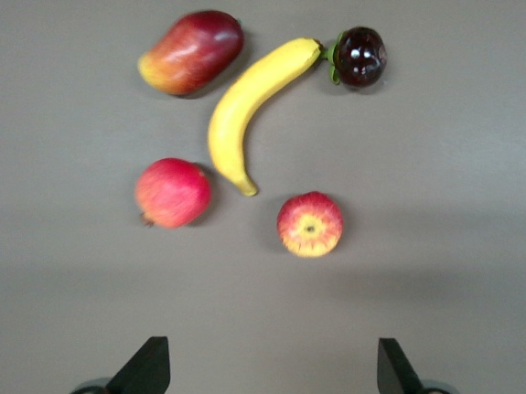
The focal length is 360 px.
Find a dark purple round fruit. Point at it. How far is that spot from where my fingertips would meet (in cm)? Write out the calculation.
Where the fingertips would meet: at (273, 357), depth ≈ 16.4 cm
Dark purple round fruit: at (360, 50), depth ≈ 36.4 cm
Ahead = object depth − fingertip depth = 36.4 − 16.4 = 20.0 cm
Right of the fingertips ≈ 7.8 cm
Down from the fingertips ≈ -24.1 cm
Distance = √(ahead² + right² + down²) = √(20.0² + 7.8² + (-24.1)²) = 32.3 cm
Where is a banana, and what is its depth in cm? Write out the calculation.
Pixel: (291, 58)
Edges: (224, 175), (285, 43)
Size in pixels = √((285 − 224)² + (175 − 43)²) = 145 px
Physical size ≈ 16.1 cm
Distance from the camera = focal length × physical size ÷ size in pixels = 360 × 16.1 ÷ 145 = 40.0 cm
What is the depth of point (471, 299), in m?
0.443
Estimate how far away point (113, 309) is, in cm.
46.4
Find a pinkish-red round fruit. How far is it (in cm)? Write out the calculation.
Pixel: (174, 189)
Edges: (138, 204), (207, 179)
Size in pixels = √((207 − 138)² + (204 − 179)²) = 73 px
Physical size ≈ 7.8 cm
Distance from the camera = focal length × physical size ÷ size in pixels = 360 × 7.8 ÷ 73 = 38.5 cm
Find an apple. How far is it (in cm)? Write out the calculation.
Pixel: (309, 219)
Edges: (277, 224), (342, 224)
Size in pixels = 342 − 277 = 65 px
Physical size ≈ 7.0 cm
Distance from the camera = focal length × physical size ÷ size in pixels = 360 × 7.0 ÷ 65 = 38.8 cm
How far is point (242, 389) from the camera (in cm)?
47.2
